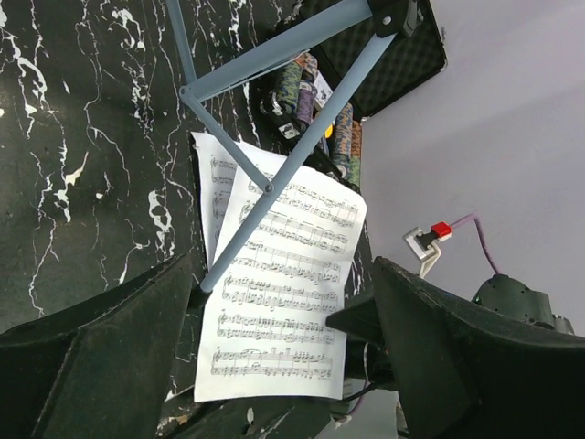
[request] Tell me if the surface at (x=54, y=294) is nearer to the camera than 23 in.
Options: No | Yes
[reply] Yes
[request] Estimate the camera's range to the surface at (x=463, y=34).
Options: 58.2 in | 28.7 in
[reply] 28.7 in
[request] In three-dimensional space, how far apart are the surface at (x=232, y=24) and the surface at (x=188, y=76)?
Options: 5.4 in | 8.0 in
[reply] 8.0 in
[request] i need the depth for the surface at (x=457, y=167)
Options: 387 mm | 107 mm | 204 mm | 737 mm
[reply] 737 mm
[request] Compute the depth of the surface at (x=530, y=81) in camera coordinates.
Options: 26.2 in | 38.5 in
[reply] 26.2 in
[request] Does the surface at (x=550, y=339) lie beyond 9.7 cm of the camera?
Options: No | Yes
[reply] No
